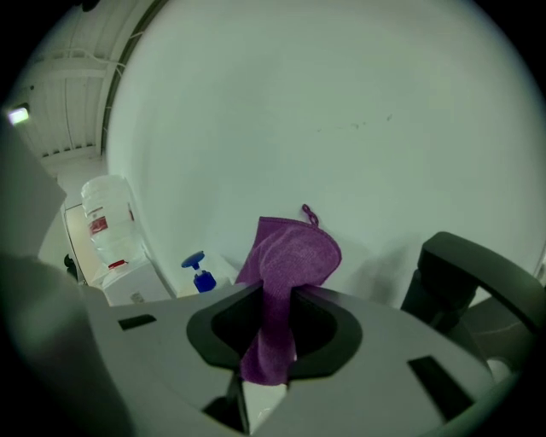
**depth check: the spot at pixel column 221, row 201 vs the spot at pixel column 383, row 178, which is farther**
The spot at pixel column 221, row 201 lies farther out.

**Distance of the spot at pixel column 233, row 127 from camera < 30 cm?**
yes

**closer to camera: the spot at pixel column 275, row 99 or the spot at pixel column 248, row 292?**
The spot at pixel column 248, row 292, I think.

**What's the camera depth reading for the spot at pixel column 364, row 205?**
It's about 10.9 cm away.

